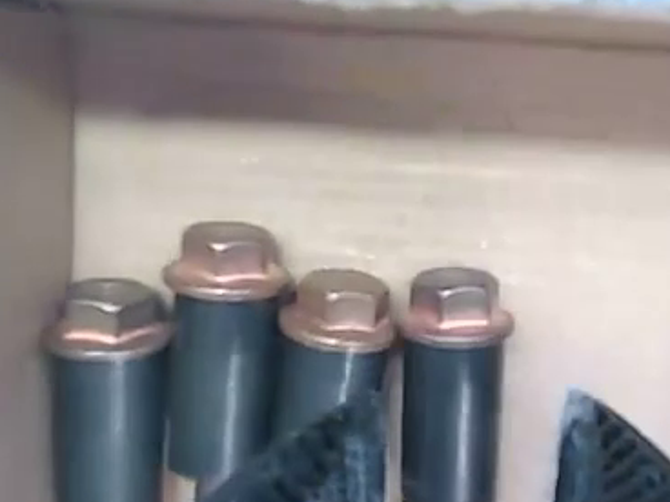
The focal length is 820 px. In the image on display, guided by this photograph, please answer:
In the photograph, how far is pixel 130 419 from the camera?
14.6 centimetres

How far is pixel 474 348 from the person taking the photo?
13.5cm

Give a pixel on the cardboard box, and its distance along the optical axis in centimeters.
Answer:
(450, 86), 14.4 centimeters

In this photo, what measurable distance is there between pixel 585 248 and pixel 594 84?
0.097 feet

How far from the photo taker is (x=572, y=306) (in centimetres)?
14.9

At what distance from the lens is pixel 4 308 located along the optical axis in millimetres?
134

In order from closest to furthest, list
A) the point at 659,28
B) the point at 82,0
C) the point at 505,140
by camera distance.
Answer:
the point at 659,28 → the point at 82,0 → the point at 505,140

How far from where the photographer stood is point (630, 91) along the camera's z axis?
0.14 metres

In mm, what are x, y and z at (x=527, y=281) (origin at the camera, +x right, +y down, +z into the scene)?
(36, 6, 149)

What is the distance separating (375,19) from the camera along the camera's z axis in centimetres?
11.5

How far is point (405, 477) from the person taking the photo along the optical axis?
14.6 centimetres

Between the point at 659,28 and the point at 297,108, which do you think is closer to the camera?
the point at 659,28

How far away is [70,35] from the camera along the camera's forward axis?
14.8 centimetres

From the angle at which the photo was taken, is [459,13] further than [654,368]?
No

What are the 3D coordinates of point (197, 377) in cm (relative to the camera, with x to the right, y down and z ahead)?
(-2.3, 2.1, 14.3)

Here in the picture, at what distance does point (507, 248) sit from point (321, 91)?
1.72 inches

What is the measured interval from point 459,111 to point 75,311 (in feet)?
0.24
